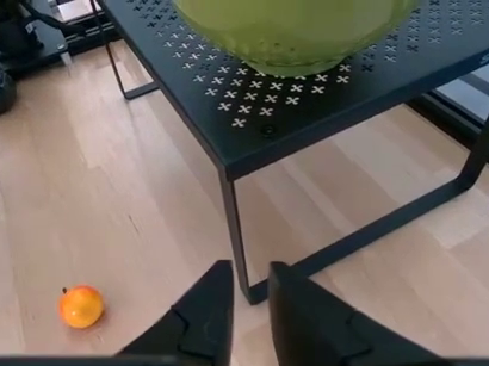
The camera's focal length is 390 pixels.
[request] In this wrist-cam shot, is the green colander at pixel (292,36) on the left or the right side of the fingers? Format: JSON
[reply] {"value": "right"}
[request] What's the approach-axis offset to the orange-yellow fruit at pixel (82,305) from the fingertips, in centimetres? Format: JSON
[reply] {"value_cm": 14.9}
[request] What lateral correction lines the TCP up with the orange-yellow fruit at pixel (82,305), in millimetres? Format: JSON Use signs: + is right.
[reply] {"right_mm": -111}
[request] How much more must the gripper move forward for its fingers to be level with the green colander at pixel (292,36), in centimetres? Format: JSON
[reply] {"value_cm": 7.8}
